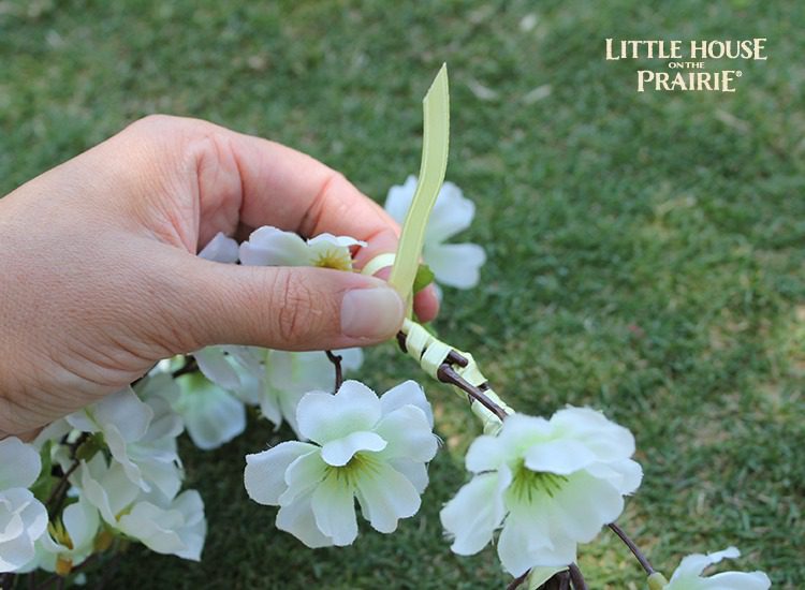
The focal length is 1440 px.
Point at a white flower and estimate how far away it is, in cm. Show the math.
Position in the image: (543, 487)
Edge pixels: (453, 543), (633, 438)
Apparent size = √((633 - 453)² + (543 - 438)²) = 208 px
Physical size ≈ 4.7 cm
Distance from the camera = focal length × physical size / apparent size = 1440 × 4.7 / 208 = 32.5 cm
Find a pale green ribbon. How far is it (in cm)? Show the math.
Position in the image: (423, 186)
Edge pixels: (408, 312), (447, 65)
Apparent size = √((447 - 408)² + (312 - 65)²) = 250 px
Physical size ≈ 6.7 cm
Distance from the camera = focal length × physical size / apparent size = 1440 × 6.7 / 250 = 38.6 cm
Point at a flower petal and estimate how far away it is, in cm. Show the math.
Position in the image: (338, 412)
Edge pixels: (297, 422), (379, 401)
Apparent size = √((379 - 297)² + (422 - 401)²) = 85 px
Physical size ≈ 2.0 cm
Distance from the camera = focal length × physical size / apparent size = 1440 × 2.0 / 85 = 33.9 cm
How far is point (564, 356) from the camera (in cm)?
52.2
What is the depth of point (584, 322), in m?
0.53
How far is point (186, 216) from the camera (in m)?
0.43
